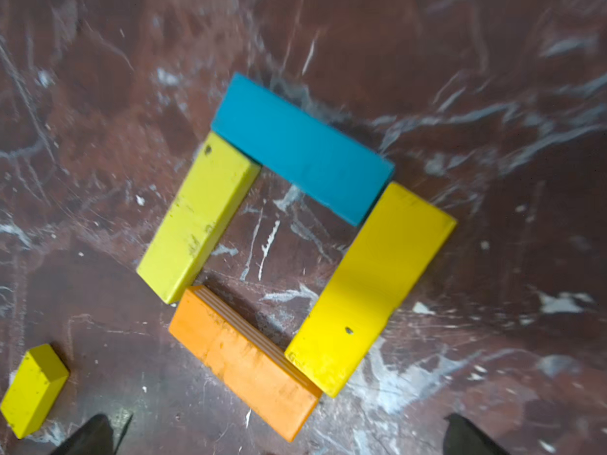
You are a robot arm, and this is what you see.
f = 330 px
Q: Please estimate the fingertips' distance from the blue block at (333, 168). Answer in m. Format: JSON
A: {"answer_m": 0.100}
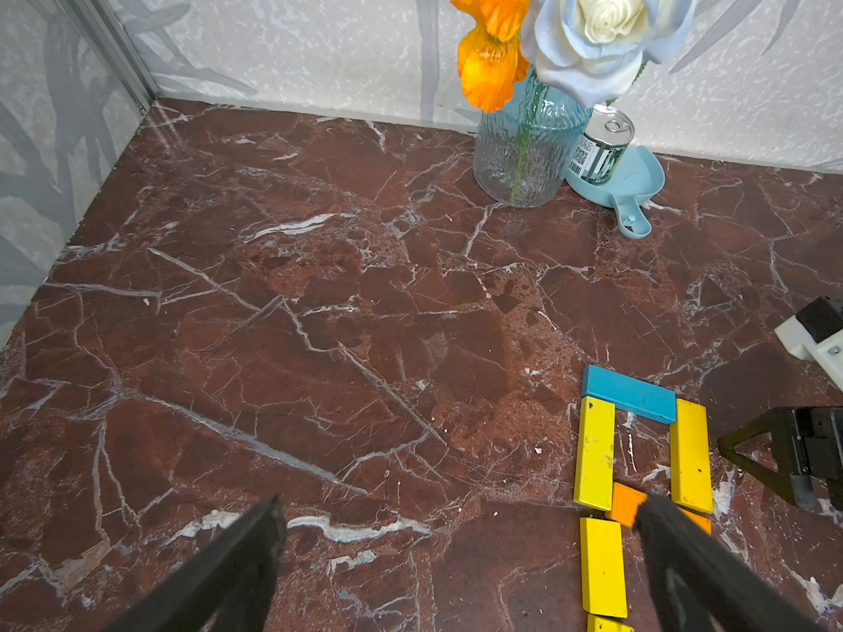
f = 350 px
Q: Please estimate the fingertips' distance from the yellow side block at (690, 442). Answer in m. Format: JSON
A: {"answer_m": 0.330}
